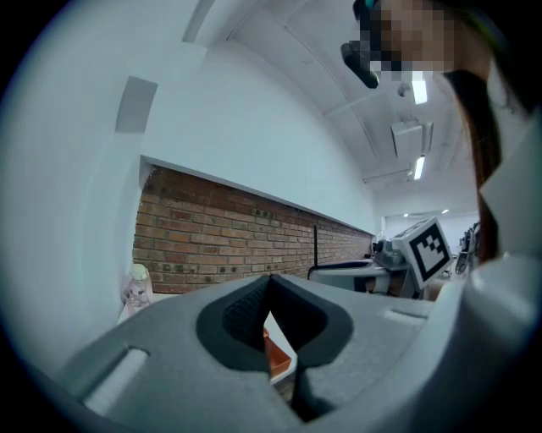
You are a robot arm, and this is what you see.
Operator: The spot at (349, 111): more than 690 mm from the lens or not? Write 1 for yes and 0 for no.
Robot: 1
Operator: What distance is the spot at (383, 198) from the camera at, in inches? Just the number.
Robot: 159.6
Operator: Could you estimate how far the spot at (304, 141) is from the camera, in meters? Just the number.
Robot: 1.218
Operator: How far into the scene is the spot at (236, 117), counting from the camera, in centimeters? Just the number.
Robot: 72.1
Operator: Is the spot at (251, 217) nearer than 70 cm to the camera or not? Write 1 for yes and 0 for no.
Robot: 0
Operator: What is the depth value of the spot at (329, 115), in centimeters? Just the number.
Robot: 172.4
